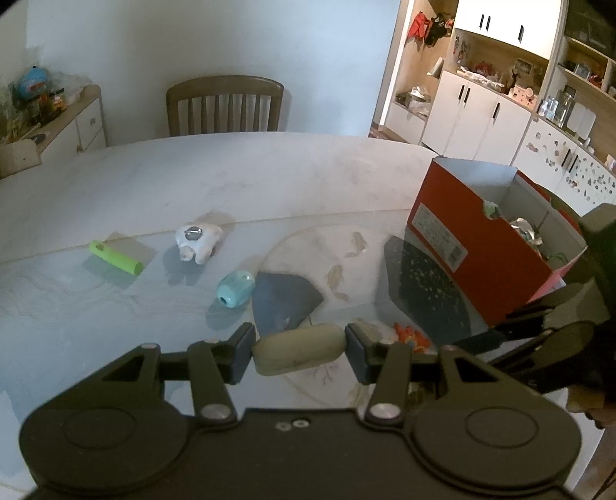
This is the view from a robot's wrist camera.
Operator: Which one is deeper in the image, point (494,118) or the spot at (283,304)?
Robot: point (494,118)
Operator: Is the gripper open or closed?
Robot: The gripper is partly open, with its fingers on either side of a pale oblong object.
Operator: Taking the beige oblong case at (299,353) as the reference, how far behind it is the white label at (437,236) in depth (mm)? A rough figure will do.
Robot: 208
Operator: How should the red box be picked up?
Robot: Keep it upright, open side up.
Operator: How far from the white label at (437,236) is the beige oblong case at (299,353) (mm)? A rough figure will do.
Robot: 285
Operator: Depth check: is the pale table at (270,173) in front of the red box at (481,261) from the camera's point of view? Reply YES or NO.
Robot: NO
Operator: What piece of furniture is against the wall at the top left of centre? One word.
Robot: Chair
